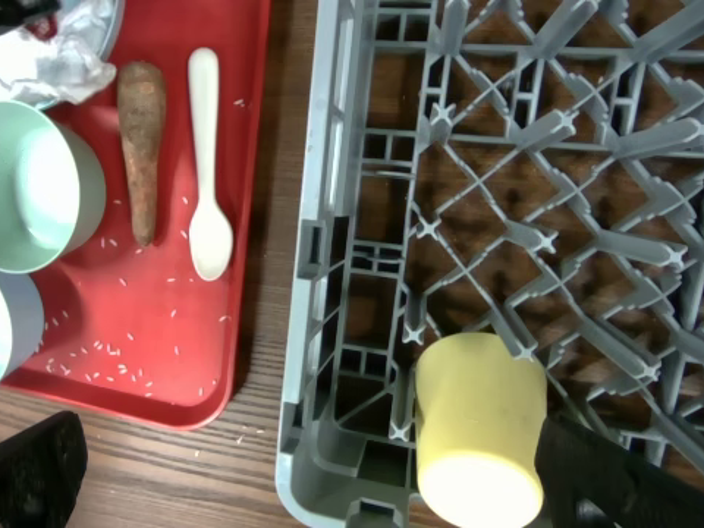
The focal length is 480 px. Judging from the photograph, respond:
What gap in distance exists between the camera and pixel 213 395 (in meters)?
0.356

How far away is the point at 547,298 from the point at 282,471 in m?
0.196

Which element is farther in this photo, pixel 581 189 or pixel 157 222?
pixel 157 222

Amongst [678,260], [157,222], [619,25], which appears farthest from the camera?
[157,222]

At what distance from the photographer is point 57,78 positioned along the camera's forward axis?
317 millimetres

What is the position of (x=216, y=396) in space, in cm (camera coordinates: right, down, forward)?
(-10.3, 10.0, 35.1)

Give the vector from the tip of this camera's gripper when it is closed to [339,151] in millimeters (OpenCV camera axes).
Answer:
(1, -95, 162)

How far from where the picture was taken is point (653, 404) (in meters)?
0.308

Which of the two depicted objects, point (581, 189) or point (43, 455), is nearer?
point (43, 455)

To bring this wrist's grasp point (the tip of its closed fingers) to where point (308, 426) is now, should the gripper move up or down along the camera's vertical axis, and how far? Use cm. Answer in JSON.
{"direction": "down", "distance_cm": 6.0}

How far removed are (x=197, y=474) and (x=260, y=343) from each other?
0.127 meters

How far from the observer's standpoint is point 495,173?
1.000 feet

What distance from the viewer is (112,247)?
35.1 cm

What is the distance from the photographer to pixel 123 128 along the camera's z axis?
0.310m

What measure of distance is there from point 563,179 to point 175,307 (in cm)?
27.6

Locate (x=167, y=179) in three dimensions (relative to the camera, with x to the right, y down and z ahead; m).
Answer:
(-0.135, -0.062, 0.336)

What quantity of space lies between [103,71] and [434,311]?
283mm

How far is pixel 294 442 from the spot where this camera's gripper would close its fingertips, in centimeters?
17.8

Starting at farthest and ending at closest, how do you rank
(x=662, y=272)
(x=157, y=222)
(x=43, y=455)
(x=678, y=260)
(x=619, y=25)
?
(x=157, y=222)
(x=662, y=272)
(x=619, y=25)
(x=678, y=260)
(x=43, y=455)

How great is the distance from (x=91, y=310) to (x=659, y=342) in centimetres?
40.0

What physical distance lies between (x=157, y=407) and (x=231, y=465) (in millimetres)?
74

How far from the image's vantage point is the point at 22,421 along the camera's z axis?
15.59 inches

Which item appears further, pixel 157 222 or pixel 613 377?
pixel 157 222

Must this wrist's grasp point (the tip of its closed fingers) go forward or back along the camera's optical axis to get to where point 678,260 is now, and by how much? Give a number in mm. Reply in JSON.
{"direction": "forward", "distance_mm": 123}

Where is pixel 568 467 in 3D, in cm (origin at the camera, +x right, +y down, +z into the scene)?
(3.8, 3.6, 8.8)

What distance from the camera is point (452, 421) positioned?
9.55 inches

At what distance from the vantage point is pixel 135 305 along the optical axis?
1.168ft
